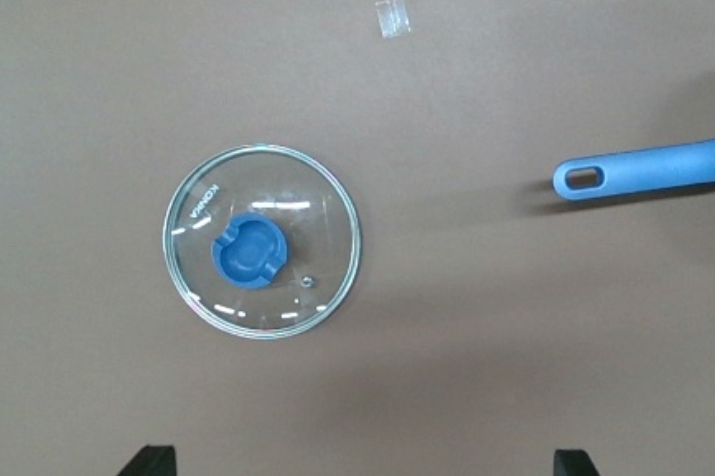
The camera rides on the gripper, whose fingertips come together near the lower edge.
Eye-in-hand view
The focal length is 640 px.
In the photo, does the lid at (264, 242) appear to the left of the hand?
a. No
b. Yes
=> b. Yes
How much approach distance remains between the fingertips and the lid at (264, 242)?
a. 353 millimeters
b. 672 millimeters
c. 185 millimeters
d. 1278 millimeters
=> a. 353 millimeters
